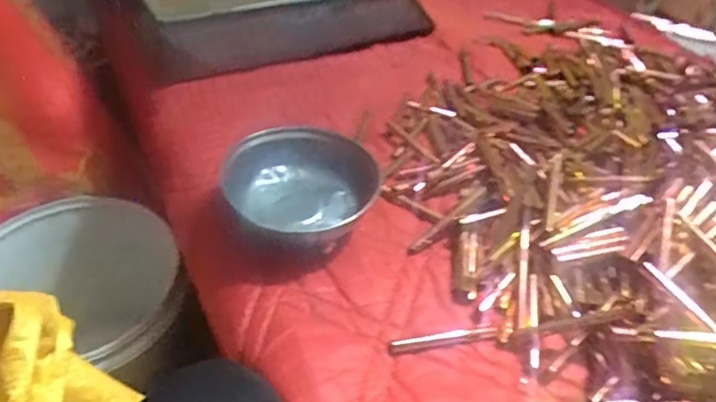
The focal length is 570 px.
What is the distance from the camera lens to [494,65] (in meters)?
0.764

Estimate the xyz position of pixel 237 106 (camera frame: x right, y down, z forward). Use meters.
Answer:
(-0.182, -0.144, 0.862)

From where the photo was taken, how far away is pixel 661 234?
47.3cm

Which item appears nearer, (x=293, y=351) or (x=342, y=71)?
(x=293, y=351)

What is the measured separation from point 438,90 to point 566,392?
40.3 cm

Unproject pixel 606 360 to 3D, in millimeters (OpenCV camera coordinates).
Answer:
(192, 124, 442)

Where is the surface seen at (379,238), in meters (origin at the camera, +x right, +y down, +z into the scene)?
(0.020, 0.035, 0.531)

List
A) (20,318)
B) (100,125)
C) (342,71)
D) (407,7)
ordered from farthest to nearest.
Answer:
(100,125) → (342,71) → (407,7) → (20,318)

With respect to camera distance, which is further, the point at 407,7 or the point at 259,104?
the point at 259,104

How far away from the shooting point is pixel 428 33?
827mm

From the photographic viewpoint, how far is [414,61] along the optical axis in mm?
853

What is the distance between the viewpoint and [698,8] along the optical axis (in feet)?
3.028

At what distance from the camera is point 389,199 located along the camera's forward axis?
56.7 centimetres

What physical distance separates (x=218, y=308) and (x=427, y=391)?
19.8cm

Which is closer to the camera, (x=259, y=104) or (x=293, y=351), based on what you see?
(x=293, y=351)

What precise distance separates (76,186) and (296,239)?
51.0 centimetres

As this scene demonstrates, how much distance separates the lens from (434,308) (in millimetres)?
486

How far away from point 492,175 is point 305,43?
32.9cm

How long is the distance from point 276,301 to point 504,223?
0.724 ft

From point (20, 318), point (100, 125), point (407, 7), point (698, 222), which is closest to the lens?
point (20, 318)

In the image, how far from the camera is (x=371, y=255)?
20.29 inches

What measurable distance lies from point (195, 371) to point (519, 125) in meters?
0.475

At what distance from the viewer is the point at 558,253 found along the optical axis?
497 millimetres
